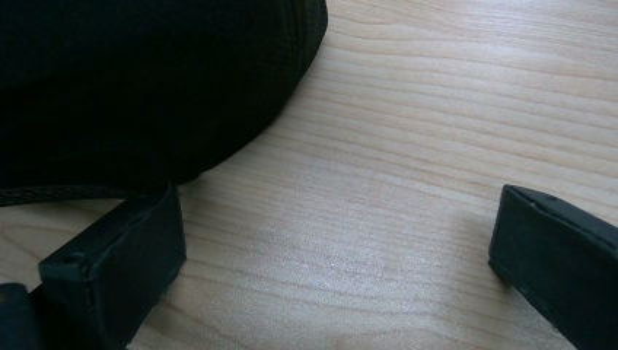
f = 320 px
The camera is separated from the spot at x=263, y=185 by 106 mm.
The spot at x=263, y=185 lies at a distance from the spot at x=236, y=212 of about 12 mm.
Seen from the camera, the spot at x=359, y=38 lies at a depth of 137 mm.
In this image, the depth of the spot at x=569, y=174 is roughly 107 mm.
Along the camera's viewing axis, the spot at x=236, y=212 is 102 mm out.
Judging by eye, the spot at x=487, y=318 is 88 mm from the camera.
The vector from the spot at x=359, y=38 to the spot at x=464, y=54 has a length of 45 mm.
